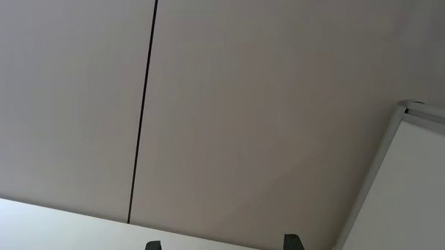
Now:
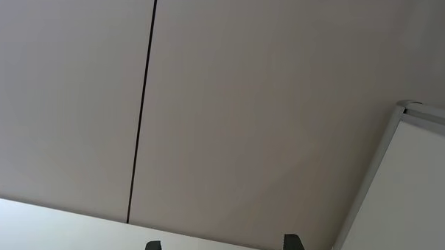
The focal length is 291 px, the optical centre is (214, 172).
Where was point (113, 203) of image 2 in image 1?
[114, 203]
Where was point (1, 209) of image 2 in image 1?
[2, 209]
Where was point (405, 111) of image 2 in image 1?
[406, 111]
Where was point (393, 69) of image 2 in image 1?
[394, 69]
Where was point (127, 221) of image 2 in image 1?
[128, 221]
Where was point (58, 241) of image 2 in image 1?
[59, 241]
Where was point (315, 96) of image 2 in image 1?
[316, 96]
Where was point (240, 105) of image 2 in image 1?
[241, 105]
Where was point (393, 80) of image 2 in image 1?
[394, 80]
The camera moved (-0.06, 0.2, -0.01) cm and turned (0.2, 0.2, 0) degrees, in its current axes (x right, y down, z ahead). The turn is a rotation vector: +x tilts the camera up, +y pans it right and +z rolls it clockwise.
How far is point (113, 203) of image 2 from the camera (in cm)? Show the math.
Match in image 1: (114, 203)
Lens distortion: small
With the camera's turn undone = (114, 203) rotated by (-0.2, -0.2, 0) degrees = (113, 204)
Disparity in y = 204 − 203 = 1 px, too small to triangulate
Estimated depth ≈ 59.9 cm
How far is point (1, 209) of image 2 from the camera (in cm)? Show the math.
Match in image 1: (2, 209)
Lens distortion: small
With the camera's turn undone = (2, 209) rotated by (-0.2, -0.2, 0) degrees = (0, 210)
Disparity in x = 0 − 1 = -1 px, too small to triangulate
Estimated depth ≈ 55.3 cm
